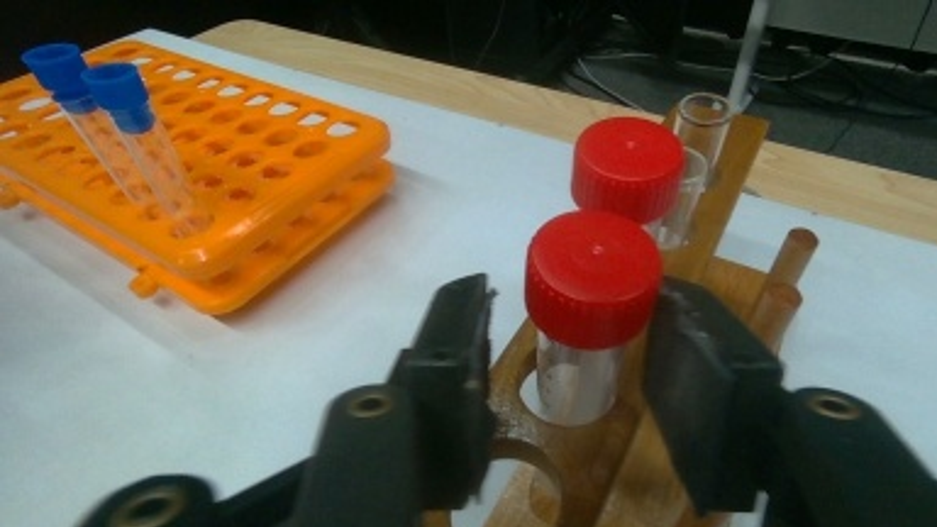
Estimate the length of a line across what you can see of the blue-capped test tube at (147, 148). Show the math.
Physical size ≈ 1.4 cm
Edges: (133, 156), (167, 137)
Size in pixels = √((167 − 133)² + (156 − 137)²) = 39 px
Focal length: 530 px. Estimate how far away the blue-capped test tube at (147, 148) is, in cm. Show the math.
Distance from the camera = focal length × physical size ÷ size in pixels = 530 × 1.4 ÷ 39 = 19.0 cm
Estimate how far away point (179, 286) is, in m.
0.23
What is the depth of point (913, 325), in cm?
23.2
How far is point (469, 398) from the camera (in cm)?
7.6
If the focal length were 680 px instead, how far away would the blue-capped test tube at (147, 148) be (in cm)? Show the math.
Distance from the camera = focal length × physical size ÷ size in pixels = 680 × 1.4 ÷ 39 = 24.4 cm
